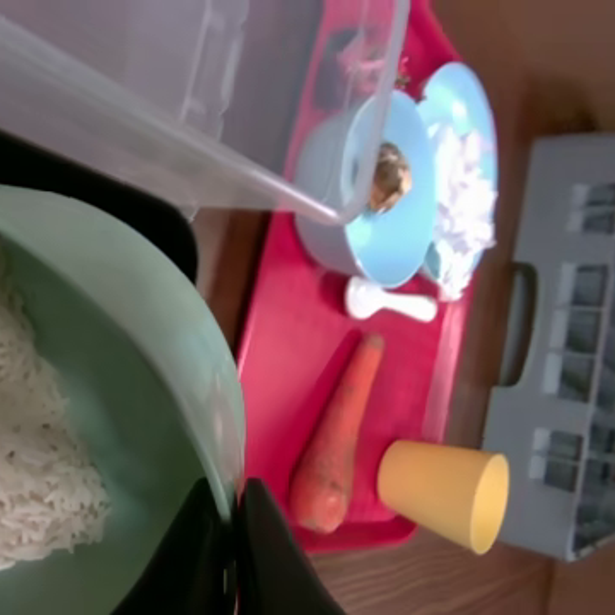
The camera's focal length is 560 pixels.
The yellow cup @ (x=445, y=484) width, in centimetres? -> 6.4 cm
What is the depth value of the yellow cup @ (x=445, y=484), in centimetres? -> 40.6 cm
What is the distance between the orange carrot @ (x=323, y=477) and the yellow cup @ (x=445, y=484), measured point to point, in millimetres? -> 117 mm
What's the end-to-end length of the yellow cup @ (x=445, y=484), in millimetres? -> 98 mm
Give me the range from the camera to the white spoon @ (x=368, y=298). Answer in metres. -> 0.395 m
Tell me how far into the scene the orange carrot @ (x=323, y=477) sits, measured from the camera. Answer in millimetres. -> 348 mm
